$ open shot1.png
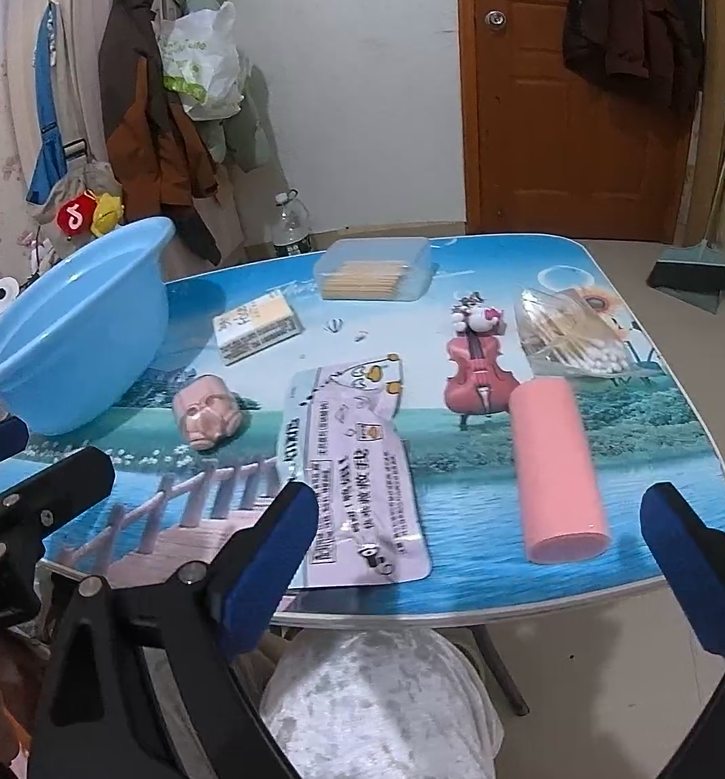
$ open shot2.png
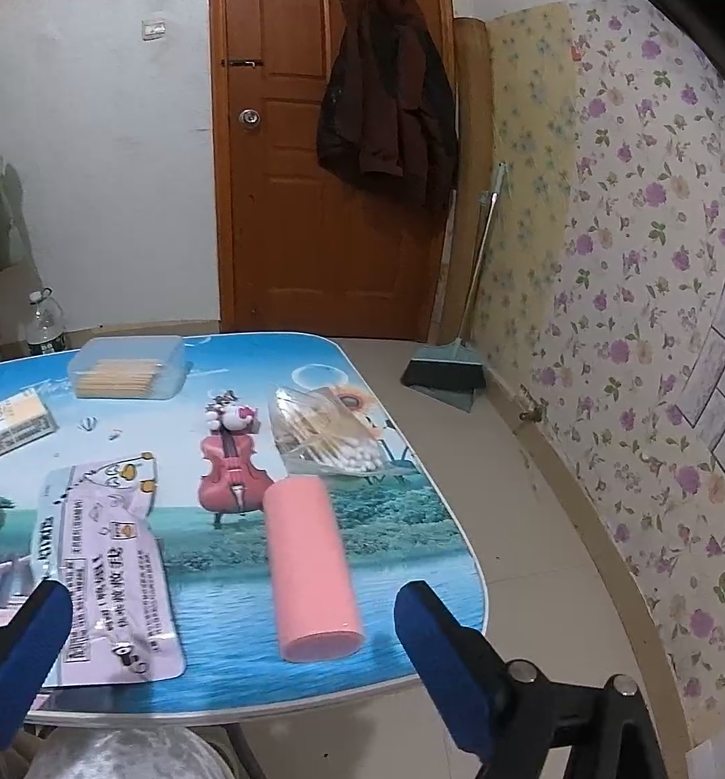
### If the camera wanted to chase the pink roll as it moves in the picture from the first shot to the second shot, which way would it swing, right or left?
left

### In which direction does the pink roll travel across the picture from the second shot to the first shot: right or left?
right

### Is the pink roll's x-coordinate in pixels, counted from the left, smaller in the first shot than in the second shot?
no

